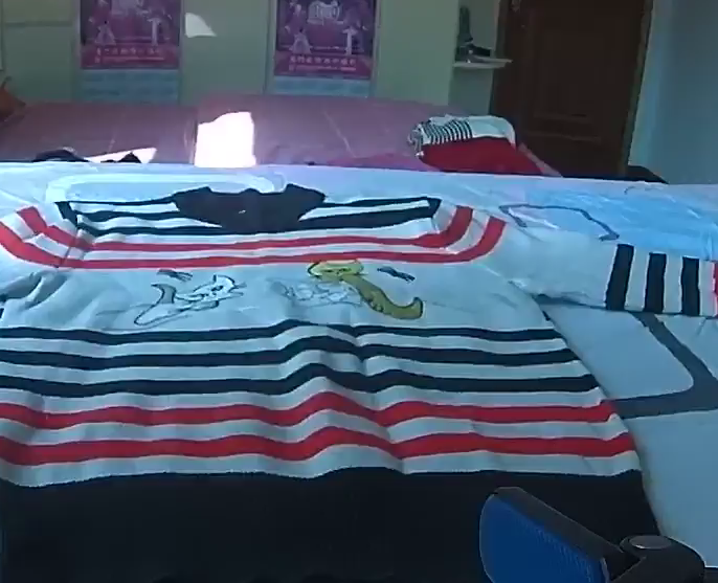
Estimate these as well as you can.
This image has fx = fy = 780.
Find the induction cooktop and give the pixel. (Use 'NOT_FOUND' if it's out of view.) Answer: NOT_FOUND
Pixel (363, 327) and pixel (550, 119): distance (m)? Leave out the unit. Answer: 3.43
small knitted sweater visible? Answer: Yes
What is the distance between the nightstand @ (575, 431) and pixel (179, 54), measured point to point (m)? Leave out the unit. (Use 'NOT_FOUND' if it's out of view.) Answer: NOT_FOUND
